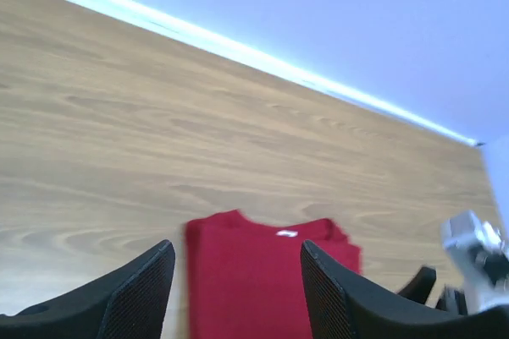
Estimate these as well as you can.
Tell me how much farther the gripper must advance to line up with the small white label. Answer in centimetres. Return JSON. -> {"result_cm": 18}
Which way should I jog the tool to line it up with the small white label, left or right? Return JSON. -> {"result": "right"}
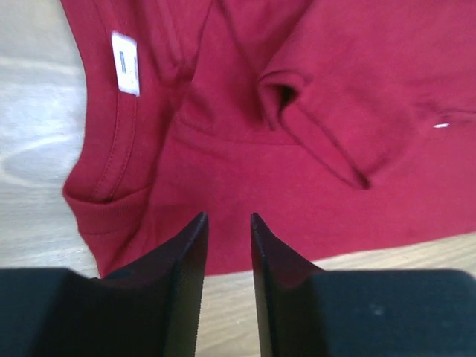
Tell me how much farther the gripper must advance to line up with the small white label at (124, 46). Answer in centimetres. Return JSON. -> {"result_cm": 7}
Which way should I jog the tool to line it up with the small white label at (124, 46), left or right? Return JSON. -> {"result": "left"}
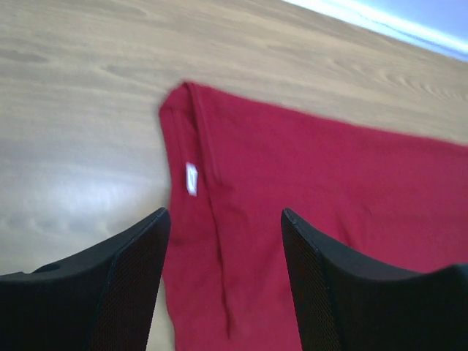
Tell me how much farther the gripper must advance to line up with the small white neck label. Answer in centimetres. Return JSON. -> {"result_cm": 12}
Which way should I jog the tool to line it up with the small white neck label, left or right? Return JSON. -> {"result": "left"}
